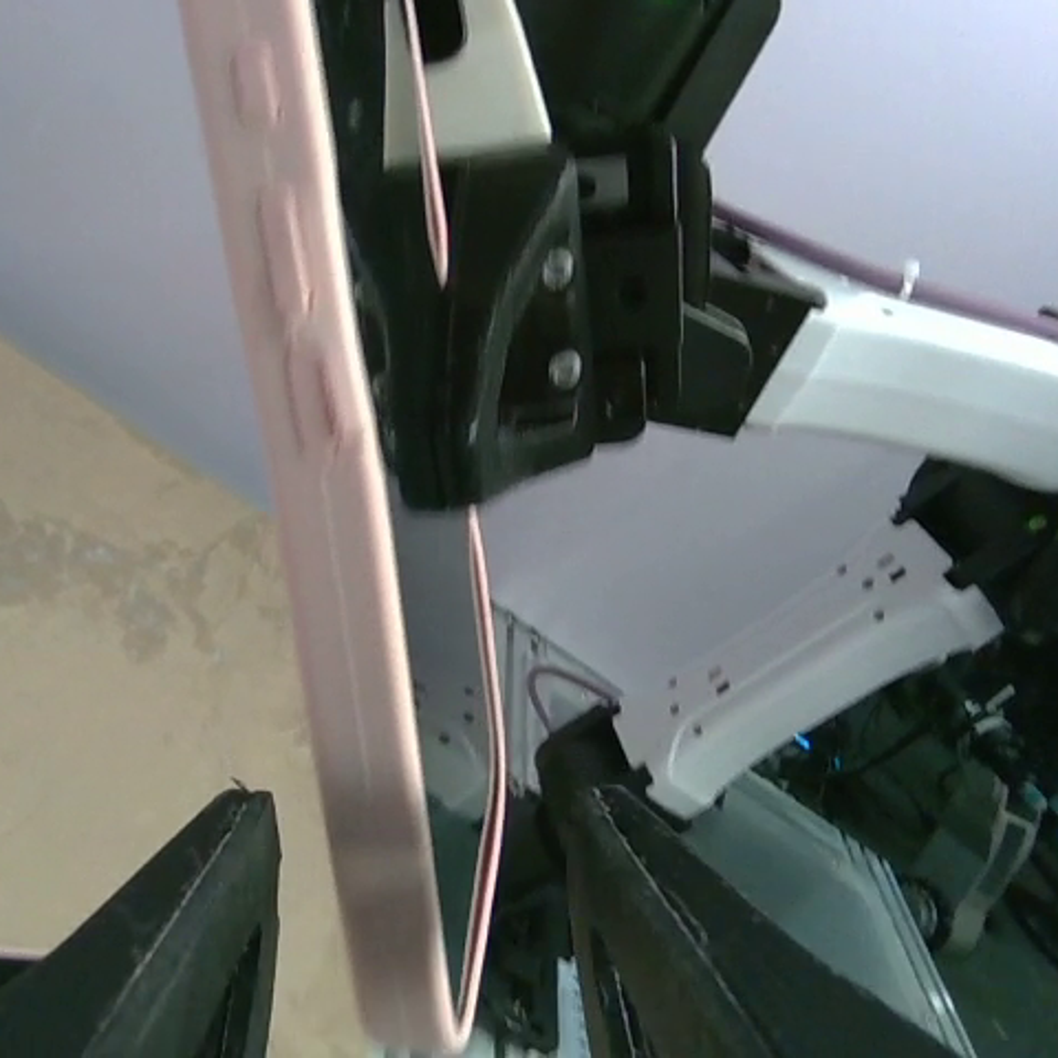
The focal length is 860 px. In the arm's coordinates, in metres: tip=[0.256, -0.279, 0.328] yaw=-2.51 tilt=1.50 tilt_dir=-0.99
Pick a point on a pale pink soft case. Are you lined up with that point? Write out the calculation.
Pale pink soft case: at (254, 49)
Spot straight below the gripper: (401, 857)
Error right in the picture ≈ -0.055 m
Error up in the picture ≈ 0.020 m
Picture right, in the arm's axes = (cos(yaw), sin(yaw)) = (cos(-2.51), sin(-2.51)) = (-0.807, -0.590)
Picture up, in the arm's axes = (-sin(yaw), cos(yaw)) = (0.590, -0.807)
Move = error right × picture right + error up × picture up = -0.055 × (-0.807, -0.590) + 0.020 × (0.590, -0.807) = (0.056, 0.016) m
Goal = tip + move = (0.256, -0.279) + (0.056, 0.016) = (0.312, -0.263) m
Distance to move = √(0.056² + 0.016²) = 0.058 m
Lined up (within 0.02 m)? 0.058 ≥ 0.02, so no
